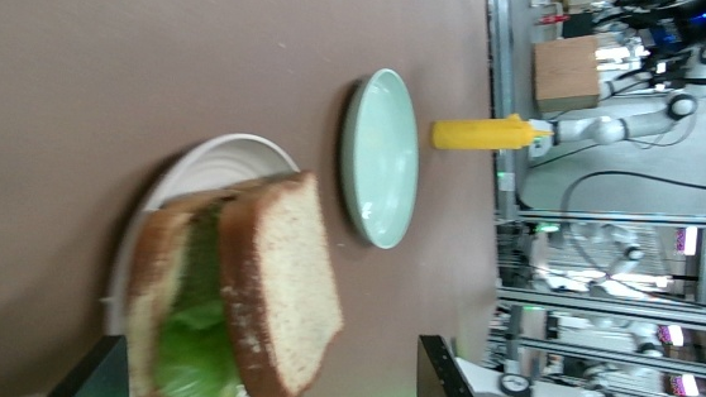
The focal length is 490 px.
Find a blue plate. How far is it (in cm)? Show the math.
Position in the image: (381, 147)
Edges: (379, 71), (379, 247)
Size in pixels = 247 − 71 = 176 px
True size ≈ 19.6 cm
Depth = focal length × true size ÷ size in pixels = 490 × 19.6 ÷ 176 = 54.6 cm
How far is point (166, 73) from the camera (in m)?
0.292
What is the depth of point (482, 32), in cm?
129.4
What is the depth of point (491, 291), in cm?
144.8
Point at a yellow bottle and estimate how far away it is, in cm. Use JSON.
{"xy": [491, 134], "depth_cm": 75.4}
